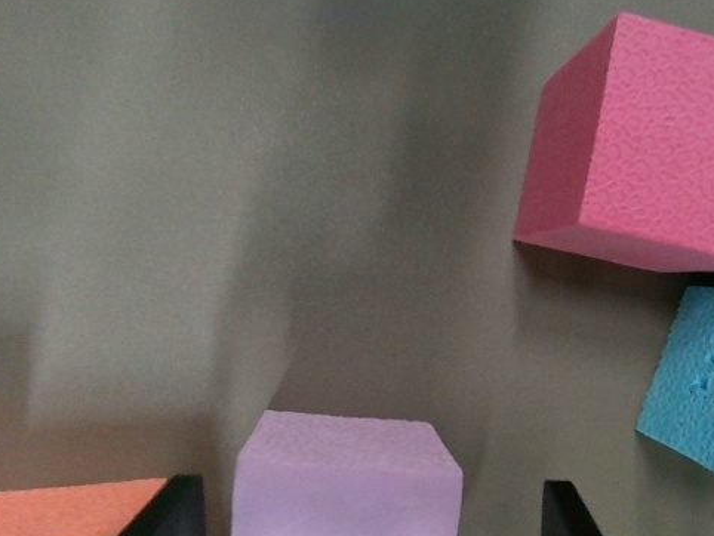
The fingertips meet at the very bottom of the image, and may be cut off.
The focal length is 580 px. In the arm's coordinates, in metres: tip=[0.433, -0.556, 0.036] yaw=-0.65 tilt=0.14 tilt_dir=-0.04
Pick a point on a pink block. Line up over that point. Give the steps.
Pink block: pixel (347, 530)
Where the gripper would land: (374, 510)
Offset right in the picture ≈ -0.008 m
Offset up in the picture ≈ 0.000 m
Picture right, in the arm's axes = (cos(yaw), sin(yaw)) = (cos(-0.65), sin(-0.65)) = (0.796, -0.605)
Picture up, in the arm's axes = (-sin(yaw), cos(yaw)) = (0.605, 0.796)
Move = offset right * picture right + offset up * picture up = -0.008 * (0.796, -0.605) + 0.000 * (0.605, 0.796) = (-0.006, 0.005) m
Target = tip + move = (0.433, -0.556) + (-0.006, 0.005) = (0.427, -0.551) m
Length of the move = sqrt((-0.006)^2 + 0.005^2) = 0.008 m
Lined up already (within 0.02 m)? 0.008 < 0.02, so yes
